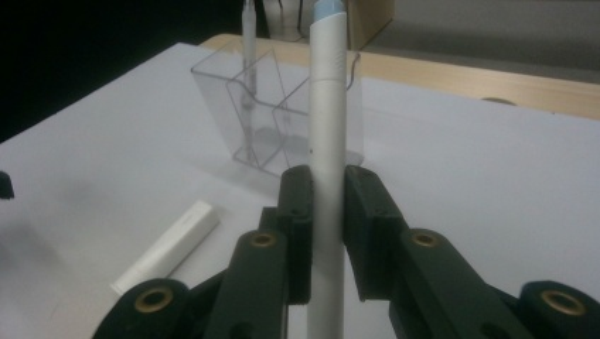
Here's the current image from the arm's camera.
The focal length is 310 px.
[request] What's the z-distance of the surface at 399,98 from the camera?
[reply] 34.7cm
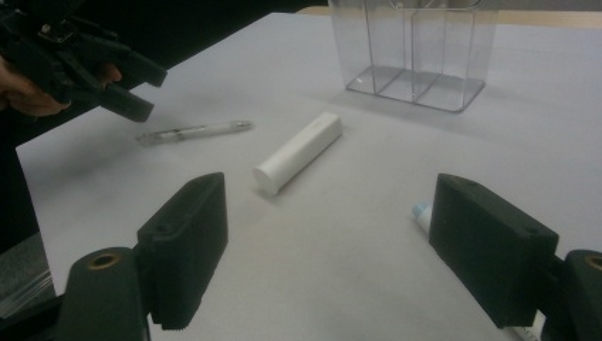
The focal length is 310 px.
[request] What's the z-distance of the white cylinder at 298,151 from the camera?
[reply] 24.7cm
